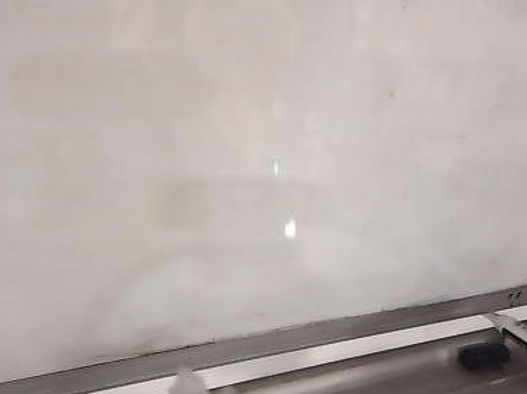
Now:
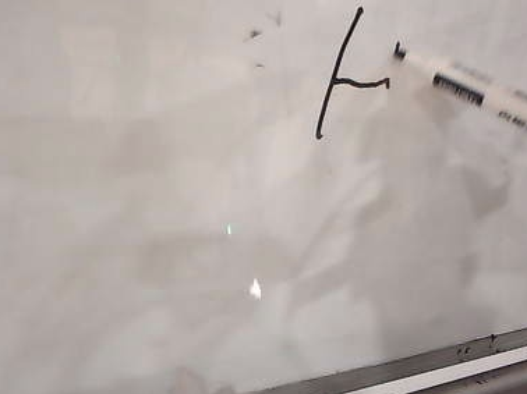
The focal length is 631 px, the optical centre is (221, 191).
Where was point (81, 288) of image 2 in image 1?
[123, 209]
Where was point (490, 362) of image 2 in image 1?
out of view
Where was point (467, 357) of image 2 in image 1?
[518, 302]
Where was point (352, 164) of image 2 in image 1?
[415, 89]
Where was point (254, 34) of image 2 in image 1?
out of view
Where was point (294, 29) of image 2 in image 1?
out of view
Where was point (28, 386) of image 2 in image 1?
[67, 307]
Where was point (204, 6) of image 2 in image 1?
out of view
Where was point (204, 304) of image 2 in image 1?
[249, 232]
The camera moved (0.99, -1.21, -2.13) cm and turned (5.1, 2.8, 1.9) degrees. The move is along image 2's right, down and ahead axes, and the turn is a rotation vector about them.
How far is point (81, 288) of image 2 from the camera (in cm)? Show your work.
In image 1: (123, 209)
Lens distortion: small
Without the rotation = (123, 209) rotated by (-5.1, -2.8, -1.9) degrees = (92, 270)
Shift in y = 270 - 288 = -18 px
Pixels from centre = 270 - 191 = 79 px
Depth = (focal length × move down - pixels from centre × move ahead) / shift = (631 × (-1.21) - 79 × (-2.13)) / (-18) = (-763.51 - (-168.27)) / (-18) = -595.24 / (-18) = 33.1 cm
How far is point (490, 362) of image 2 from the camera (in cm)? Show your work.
In image 1: out of view, so can't triangulate
Depth by eye ≈ 52.0 cm
